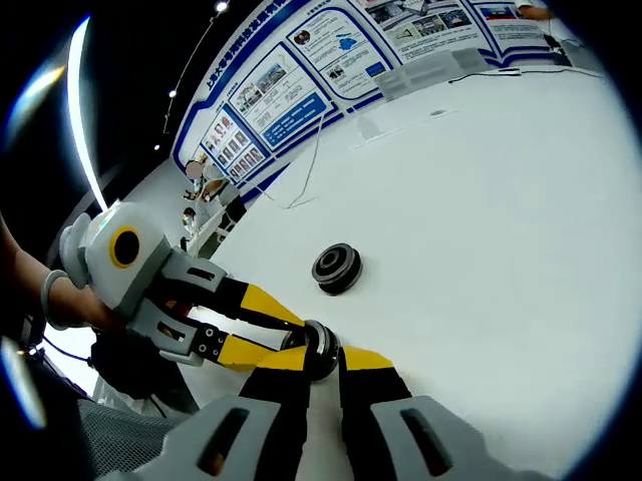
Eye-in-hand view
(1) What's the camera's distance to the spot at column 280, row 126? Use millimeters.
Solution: It's about 2277 millimeters away.
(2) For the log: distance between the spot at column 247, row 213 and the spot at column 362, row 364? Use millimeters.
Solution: Best guess: 713 millimeters.
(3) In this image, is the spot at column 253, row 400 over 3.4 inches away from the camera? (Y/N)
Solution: N
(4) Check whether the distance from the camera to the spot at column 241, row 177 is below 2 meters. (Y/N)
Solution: N
